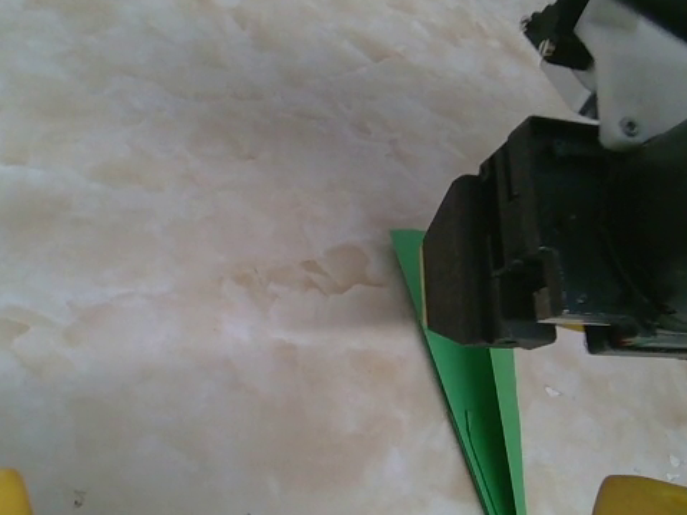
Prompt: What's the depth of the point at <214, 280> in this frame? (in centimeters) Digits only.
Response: 24.5

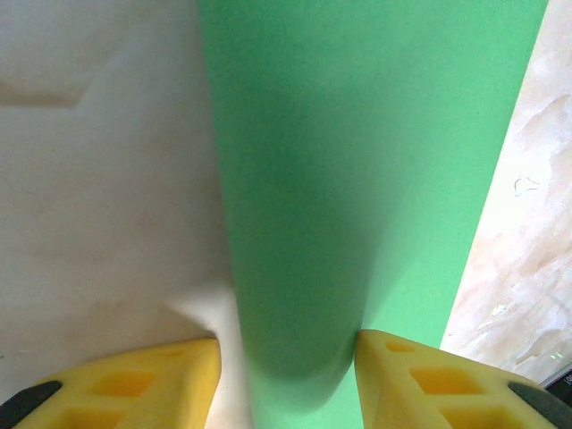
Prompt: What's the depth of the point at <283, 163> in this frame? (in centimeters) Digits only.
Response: 6.8

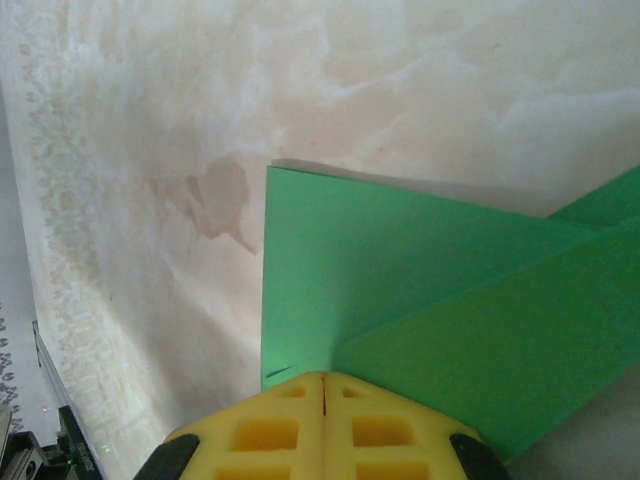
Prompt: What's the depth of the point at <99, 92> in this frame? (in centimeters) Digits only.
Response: 19.8

